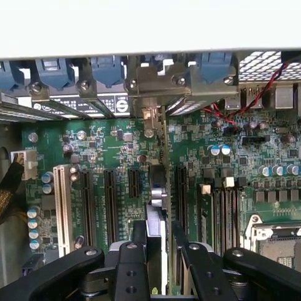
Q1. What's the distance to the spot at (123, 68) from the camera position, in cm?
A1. 9.6 cm

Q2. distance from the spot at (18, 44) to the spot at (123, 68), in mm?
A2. 43 mm

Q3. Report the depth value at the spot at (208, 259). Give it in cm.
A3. 9.5 cm

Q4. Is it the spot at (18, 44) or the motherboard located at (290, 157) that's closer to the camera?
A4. the spot at (18, 44)

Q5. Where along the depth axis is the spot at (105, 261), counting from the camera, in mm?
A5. 101 mm

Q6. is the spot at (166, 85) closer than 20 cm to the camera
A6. yes

